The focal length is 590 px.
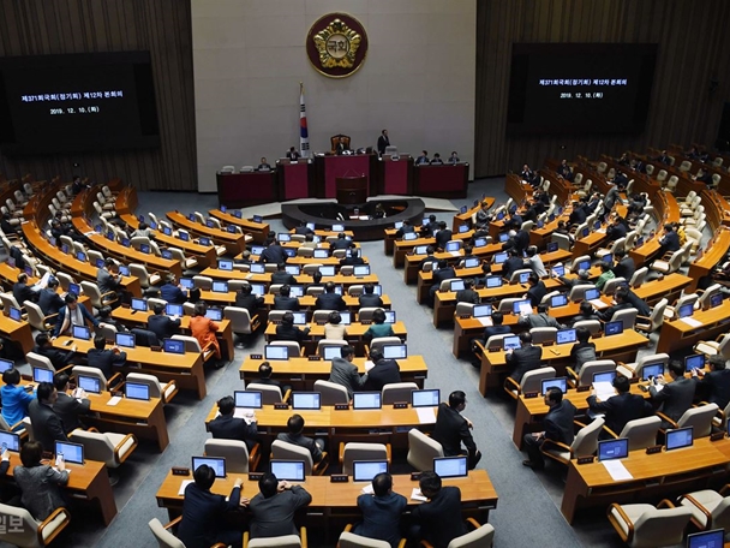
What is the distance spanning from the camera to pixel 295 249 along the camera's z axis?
13286 mm

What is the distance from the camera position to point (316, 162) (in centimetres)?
1847

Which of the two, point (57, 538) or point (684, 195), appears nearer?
point (57, 538)

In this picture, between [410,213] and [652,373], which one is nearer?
[652,373]

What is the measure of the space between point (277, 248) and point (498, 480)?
732cm

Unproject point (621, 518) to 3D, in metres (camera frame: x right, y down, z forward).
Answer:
(2.32, 2.22, 5.43)

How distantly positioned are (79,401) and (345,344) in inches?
131

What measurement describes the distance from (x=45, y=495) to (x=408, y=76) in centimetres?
1751

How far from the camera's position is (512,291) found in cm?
1020

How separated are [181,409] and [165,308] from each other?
2144 millimetres

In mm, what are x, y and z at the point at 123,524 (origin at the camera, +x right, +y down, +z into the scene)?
(-2470, 2555, 5980)

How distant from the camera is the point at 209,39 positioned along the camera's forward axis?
18.8 m

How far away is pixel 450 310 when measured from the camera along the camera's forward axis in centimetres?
1042

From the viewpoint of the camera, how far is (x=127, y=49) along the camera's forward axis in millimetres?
19159

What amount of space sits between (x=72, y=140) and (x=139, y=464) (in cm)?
1582

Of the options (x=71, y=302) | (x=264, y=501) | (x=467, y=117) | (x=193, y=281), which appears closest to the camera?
(x=264, y=501)

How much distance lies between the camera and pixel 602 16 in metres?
20.7

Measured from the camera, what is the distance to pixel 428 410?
22.0 feet

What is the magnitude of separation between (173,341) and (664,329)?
23.0 feet

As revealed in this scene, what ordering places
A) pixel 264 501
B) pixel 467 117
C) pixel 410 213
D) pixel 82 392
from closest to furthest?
pixel 264 501 → pixel 82 392 → pixel 410 213 → pixel 467 117

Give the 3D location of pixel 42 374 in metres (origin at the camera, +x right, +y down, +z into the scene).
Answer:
(-3.99, 1.24, 7.22)

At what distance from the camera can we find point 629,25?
68.4 ft

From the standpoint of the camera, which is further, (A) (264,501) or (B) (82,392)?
(B) (82,392)
